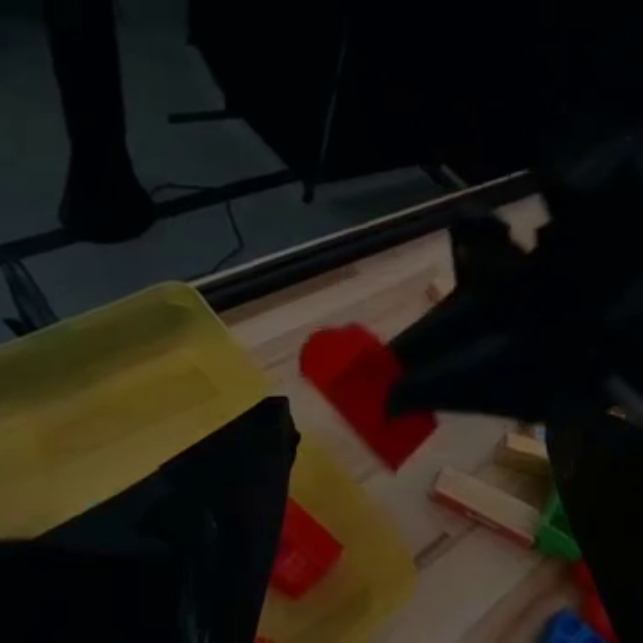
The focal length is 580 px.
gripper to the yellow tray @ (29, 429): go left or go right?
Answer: left
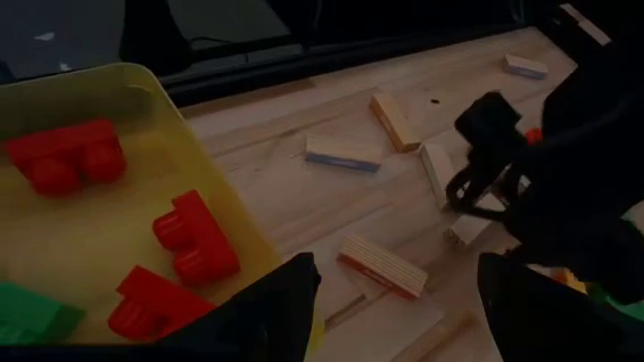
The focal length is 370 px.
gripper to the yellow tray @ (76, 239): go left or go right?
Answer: left
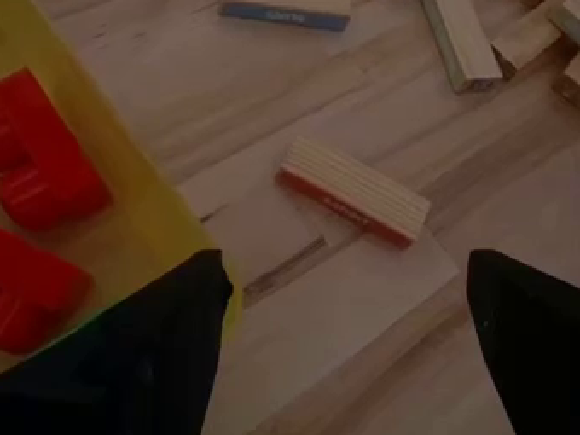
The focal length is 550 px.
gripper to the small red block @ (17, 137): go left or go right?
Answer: left
